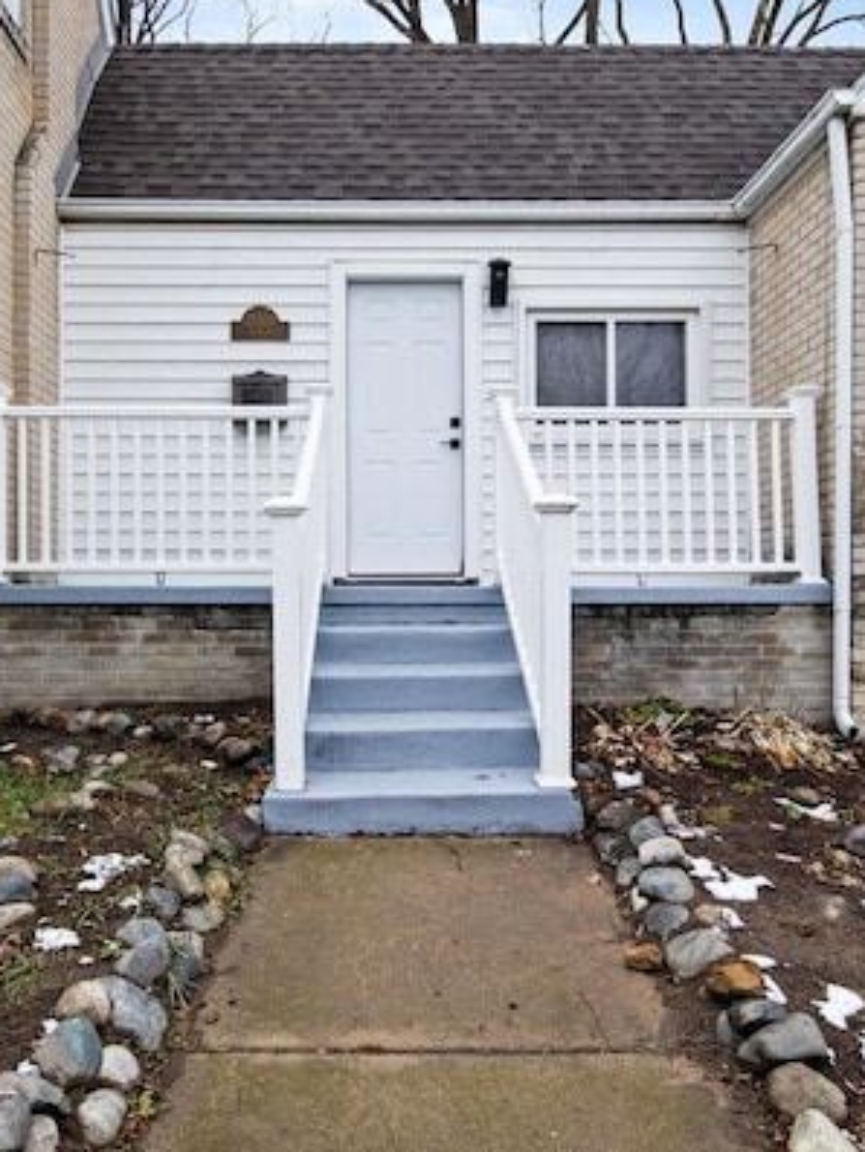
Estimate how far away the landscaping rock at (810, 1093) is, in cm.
234.2
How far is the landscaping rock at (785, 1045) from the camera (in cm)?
247.8
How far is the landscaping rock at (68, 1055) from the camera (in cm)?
237.3
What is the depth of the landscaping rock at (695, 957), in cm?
300.6
